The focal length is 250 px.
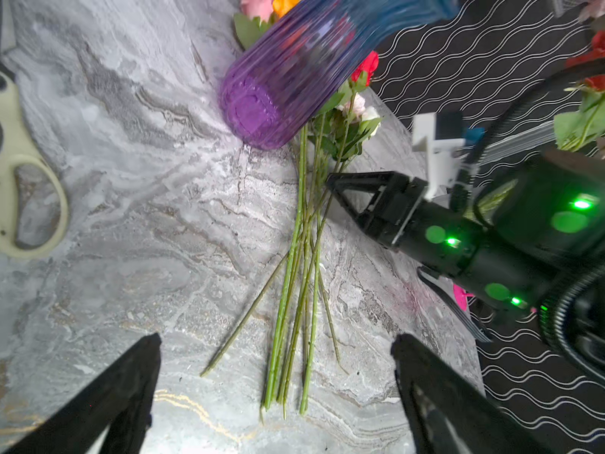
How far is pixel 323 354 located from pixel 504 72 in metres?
0.748

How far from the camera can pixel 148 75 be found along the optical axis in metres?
0.235

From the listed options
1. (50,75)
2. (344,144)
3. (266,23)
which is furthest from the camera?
(344,144)

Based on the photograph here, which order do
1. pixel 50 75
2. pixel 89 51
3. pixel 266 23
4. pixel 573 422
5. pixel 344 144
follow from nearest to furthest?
1. pixel 50 75
2. pixel 89 51
3. pixel 266 23
4. pixel 344 144
5. pixel 573 422

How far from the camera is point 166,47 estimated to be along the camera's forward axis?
10.02 inches

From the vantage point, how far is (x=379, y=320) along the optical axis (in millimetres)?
426

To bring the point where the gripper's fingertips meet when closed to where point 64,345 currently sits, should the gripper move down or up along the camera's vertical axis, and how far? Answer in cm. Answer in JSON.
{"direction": "down", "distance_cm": 2.8}

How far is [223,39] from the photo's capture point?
317 millimetres

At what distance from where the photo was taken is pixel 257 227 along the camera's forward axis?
0.958ft

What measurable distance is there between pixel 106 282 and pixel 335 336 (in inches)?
10.33

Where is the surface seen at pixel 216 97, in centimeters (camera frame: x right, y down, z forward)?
(-10.4, -14.6, 29.0)

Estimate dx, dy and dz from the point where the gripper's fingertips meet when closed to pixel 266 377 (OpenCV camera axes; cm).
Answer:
(-2.8, 9.5, 16.3)

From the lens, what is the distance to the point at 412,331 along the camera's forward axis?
49.3cm

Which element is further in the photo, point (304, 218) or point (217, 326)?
point (304, 218)

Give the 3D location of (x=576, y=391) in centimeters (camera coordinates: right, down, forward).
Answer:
(56.6, 31.9, 60.7)

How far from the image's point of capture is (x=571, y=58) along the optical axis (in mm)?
609

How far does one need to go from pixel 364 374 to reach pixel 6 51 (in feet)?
1.576

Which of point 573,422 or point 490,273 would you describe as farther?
point 573,422

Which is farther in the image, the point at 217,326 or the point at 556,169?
the point at 217,326

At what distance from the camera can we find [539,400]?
642 millimetres

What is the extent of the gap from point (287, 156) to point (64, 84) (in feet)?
0.803

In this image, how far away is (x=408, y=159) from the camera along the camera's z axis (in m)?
0.703

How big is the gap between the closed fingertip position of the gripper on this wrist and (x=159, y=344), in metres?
0.044

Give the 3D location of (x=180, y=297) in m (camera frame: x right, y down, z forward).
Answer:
(-0.107, 0.057, 0.216)

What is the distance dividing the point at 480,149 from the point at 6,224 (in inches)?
14.60

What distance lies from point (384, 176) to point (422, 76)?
54.1 centimetres

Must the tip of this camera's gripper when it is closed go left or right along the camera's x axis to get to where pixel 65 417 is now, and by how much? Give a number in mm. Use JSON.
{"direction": "left", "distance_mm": 42}
